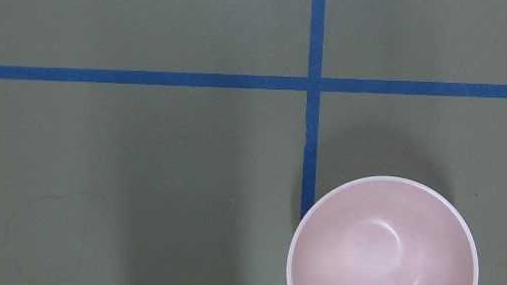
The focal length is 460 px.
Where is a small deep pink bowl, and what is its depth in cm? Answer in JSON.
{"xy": [382, 266], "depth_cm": 30.5}
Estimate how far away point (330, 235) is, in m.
0.305
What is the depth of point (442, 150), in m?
0.317
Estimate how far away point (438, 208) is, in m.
0.277
